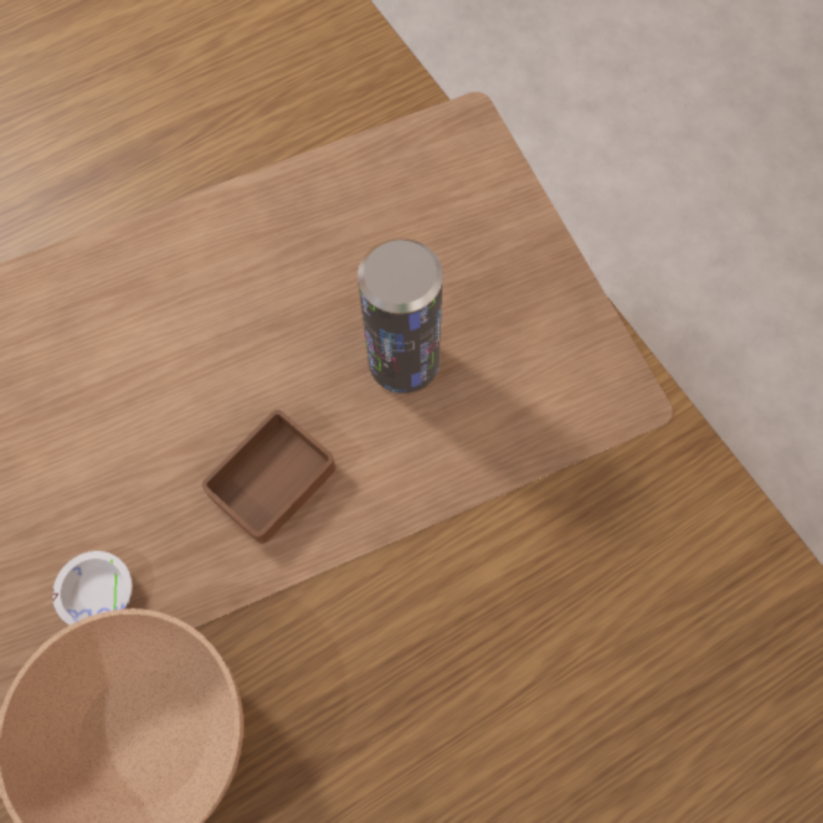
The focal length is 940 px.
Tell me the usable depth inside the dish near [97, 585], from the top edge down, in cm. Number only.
1.0
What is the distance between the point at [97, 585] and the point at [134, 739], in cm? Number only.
10.6
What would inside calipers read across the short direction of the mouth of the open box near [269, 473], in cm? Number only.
5.2
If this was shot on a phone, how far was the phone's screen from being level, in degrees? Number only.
22
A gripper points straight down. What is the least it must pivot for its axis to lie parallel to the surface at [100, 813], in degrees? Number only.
51
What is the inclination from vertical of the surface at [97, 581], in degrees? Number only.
90
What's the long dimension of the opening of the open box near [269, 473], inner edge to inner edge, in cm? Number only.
7.1
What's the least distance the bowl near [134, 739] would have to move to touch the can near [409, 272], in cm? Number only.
21.4
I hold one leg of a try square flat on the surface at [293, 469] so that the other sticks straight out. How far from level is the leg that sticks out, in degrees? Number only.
90
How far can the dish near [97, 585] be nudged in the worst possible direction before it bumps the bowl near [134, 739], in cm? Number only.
1.6
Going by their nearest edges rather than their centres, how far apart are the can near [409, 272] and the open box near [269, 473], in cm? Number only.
6.5
